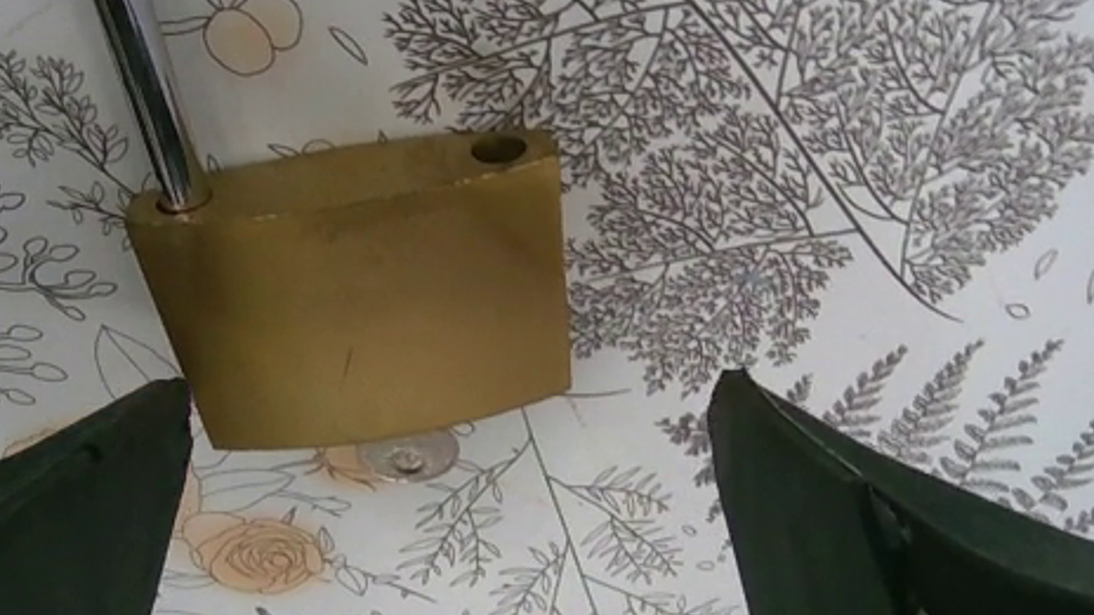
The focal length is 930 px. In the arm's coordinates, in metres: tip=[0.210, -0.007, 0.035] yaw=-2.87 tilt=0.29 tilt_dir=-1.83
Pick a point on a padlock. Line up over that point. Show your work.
Padlock: at (366, 291)
Where the gripper would land: (443, 366)
Gap right in the image: about -0.012 m
Gap up in the image: about 0.017 m
Image right, in the arm's axes = (cos(yaw), sin(yaw)) = (cos(-2.87), sin(-2.87)) = (-0.963, -0.268)
Image up, in the arm's axes = (-sin(yaw), cos(yaw)) = (0.268, -0.963)
Move = gap right * image right + gap up * image up = -0.012 * (-0.963, -0.268) + 0.017 * (0.268, -0.963) = (0.016, -0.013) m
Goal = tip + move = (0.210, -0.007) + (0.016, -0.013) = (0.226, -0.020) m
Length of the move = sqrt(0.016^2 + (-0.013)^2) = 0.021 m
Already lined up (within 0.02 m)? 0.021 >= 0.02, so no
